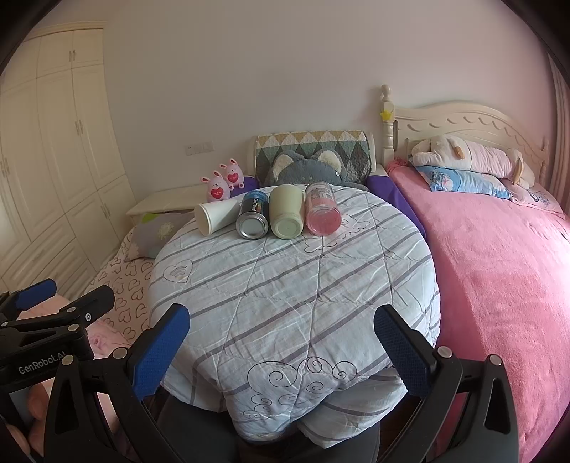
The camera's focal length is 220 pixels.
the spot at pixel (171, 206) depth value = 138.5 centimetres
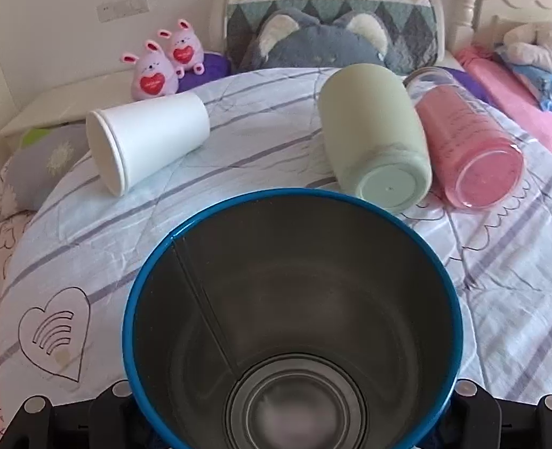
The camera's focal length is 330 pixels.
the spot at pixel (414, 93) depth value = 25.8 centimetres
